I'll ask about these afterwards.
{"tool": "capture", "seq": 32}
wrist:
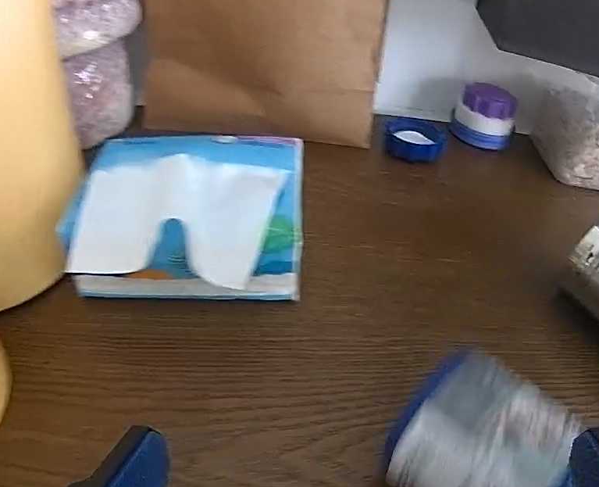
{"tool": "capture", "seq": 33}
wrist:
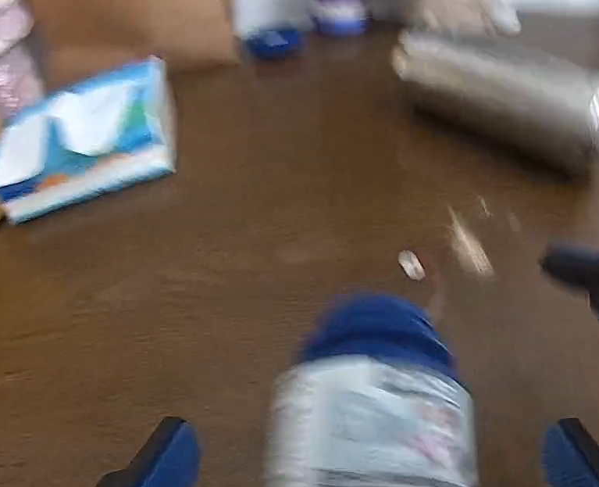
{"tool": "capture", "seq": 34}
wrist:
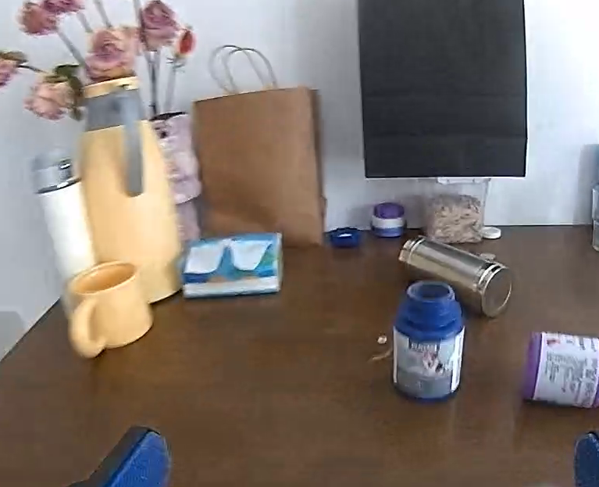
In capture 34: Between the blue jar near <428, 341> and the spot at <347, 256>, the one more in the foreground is the blue jar near <428, 341>.
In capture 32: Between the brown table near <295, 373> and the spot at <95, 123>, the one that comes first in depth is the brown table near <295, 373>.
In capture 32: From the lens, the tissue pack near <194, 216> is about 23.4 cm away.
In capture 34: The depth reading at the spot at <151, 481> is 9.9 cm.
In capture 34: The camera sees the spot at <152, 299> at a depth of 64.4 cm.
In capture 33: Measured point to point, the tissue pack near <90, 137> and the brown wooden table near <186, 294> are 11.8 cm apart.
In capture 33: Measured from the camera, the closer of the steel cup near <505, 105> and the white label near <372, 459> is the white label.
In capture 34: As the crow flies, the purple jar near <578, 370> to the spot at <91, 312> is 50.0 cm.
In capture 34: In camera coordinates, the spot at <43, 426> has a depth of 41.0 cm.
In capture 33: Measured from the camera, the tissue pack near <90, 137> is 27.2 cm away.
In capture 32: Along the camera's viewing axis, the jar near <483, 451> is 15.2 cm out.
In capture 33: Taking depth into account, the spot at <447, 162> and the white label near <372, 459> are 21.4 cm apart.
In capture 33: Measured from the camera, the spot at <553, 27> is 45.4 cm away.
